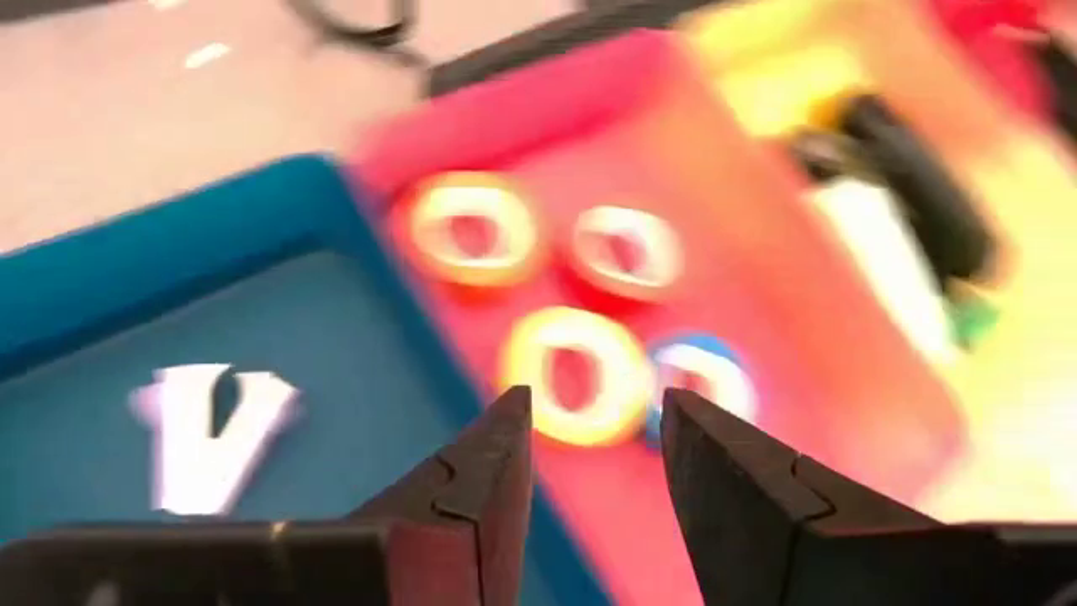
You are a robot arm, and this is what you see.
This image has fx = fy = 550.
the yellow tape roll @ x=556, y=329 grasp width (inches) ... 2.7
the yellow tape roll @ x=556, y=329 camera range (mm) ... 250
